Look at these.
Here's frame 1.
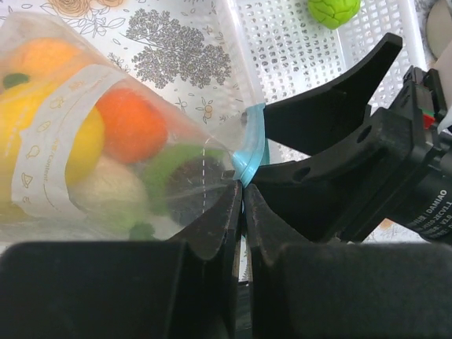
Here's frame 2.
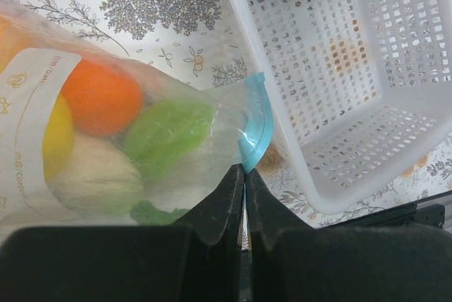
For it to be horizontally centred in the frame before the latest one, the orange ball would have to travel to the right.
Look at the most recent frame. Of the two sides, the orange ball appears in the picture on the left.
